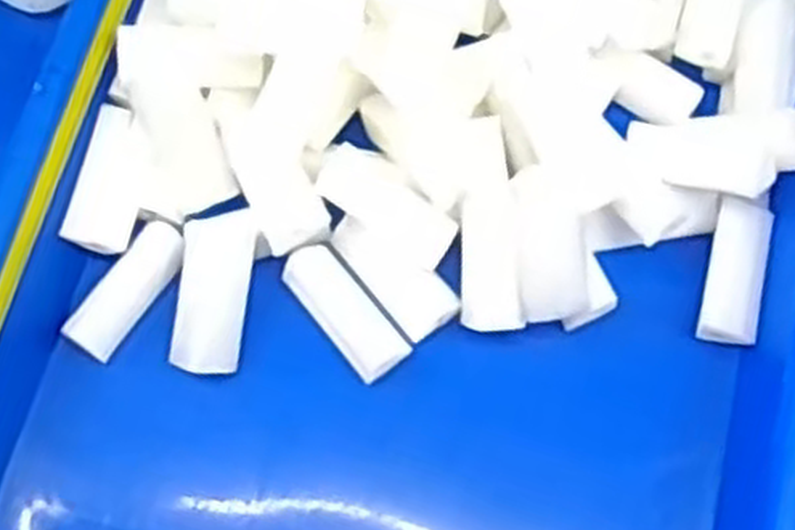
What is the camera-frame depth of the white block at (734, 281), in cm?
35.0
